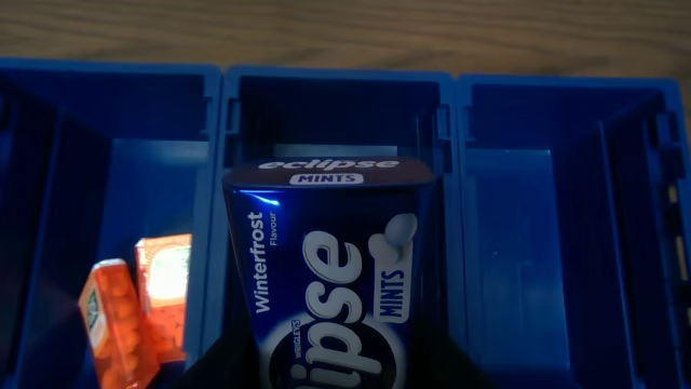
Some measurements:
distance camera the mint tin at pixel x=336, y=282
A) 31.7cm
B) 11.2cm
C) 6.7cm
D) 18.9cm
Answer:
C) 6.7cm
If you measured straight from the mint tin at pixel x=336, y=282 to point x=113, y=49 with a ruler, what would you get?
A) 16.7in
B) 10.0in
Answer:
B) 10.0in
